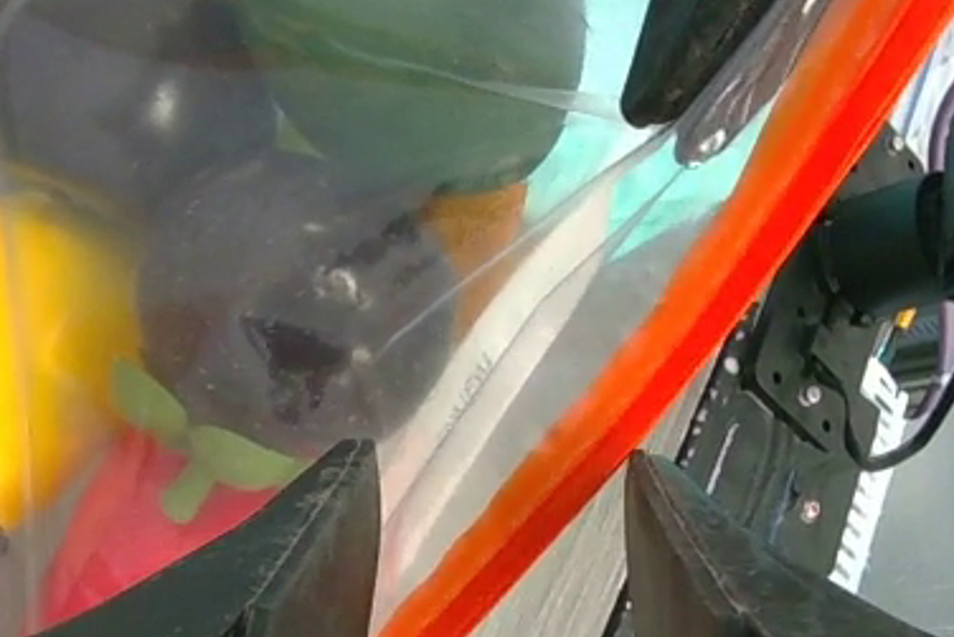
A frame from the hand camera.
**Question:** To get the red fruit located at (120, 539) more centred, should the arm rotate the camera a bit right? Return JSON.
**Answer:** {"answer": "no"}

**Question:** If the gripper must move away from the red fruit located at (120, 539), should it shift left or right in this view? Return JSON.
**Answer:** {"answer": "right"}

